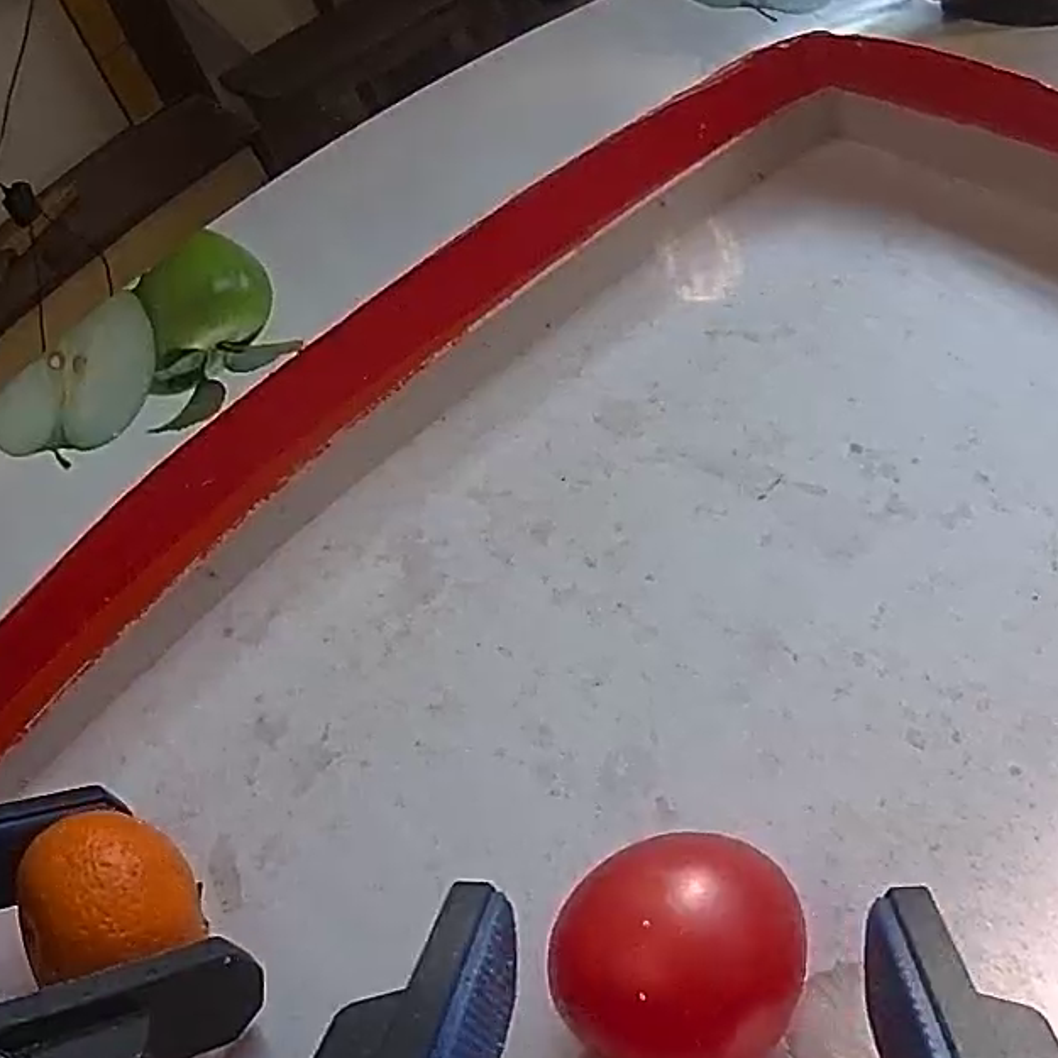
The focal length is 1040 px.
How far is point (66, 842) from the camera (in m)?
0.14
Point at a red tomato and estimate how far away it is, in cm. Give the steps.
Pixel: (677, 948)
Edge pixels: (593, 1048), (776, 865)
Span in the image = sqrt((776 - 593)**2 + (1048 - 865)**2) = 259 px
Real span ~ 3.1 cm
Depth = focal length * real span / span in the image = 1040 * 3.1 / 259 = 12.4 cm
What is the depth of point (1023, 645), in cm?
15.6
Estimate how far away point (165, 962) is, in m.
0.13
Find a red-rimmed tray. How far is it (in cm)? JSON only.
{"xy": [1036, 209], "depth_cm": 21.3}
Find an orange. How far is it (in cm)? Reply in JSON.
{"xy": [105, 887], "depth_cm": 13.7}
